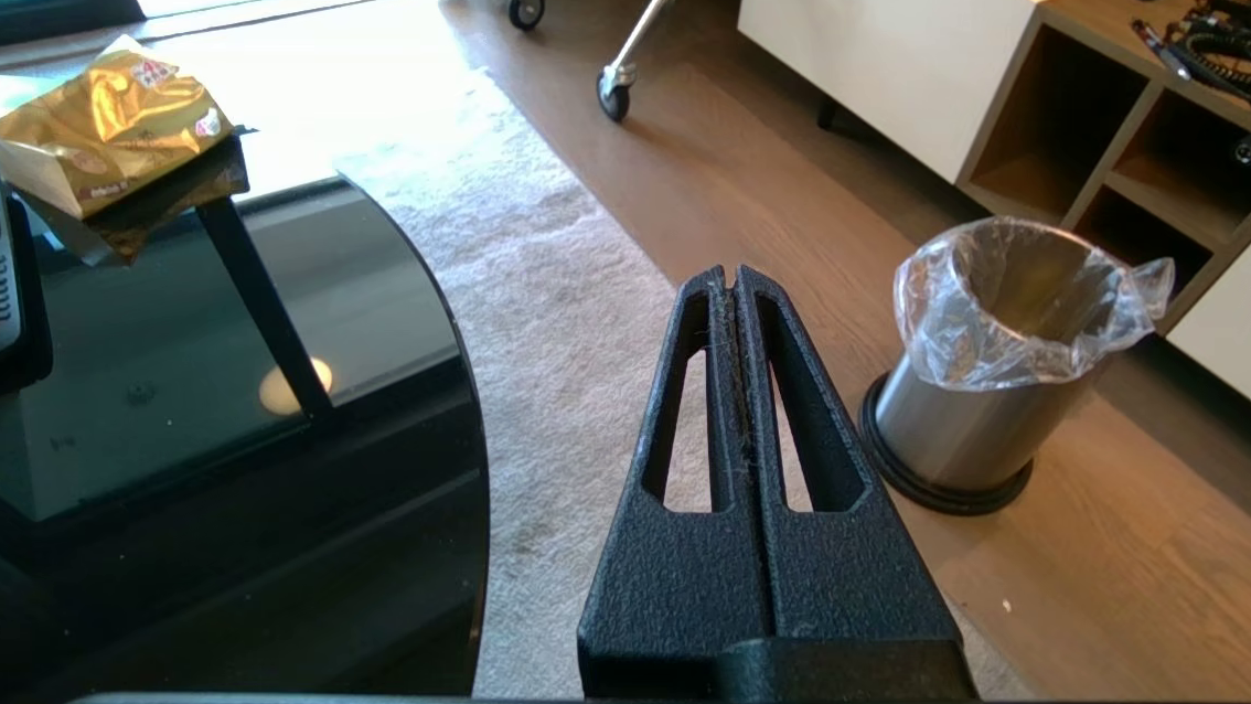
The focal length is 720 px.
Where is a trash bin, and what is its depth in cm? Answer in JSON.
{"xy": [982, 386], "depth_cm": 68.3}
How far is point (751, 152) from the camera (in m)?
1.425
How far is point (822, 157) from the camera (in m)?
1.431
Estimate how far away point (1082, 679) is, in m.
0.792
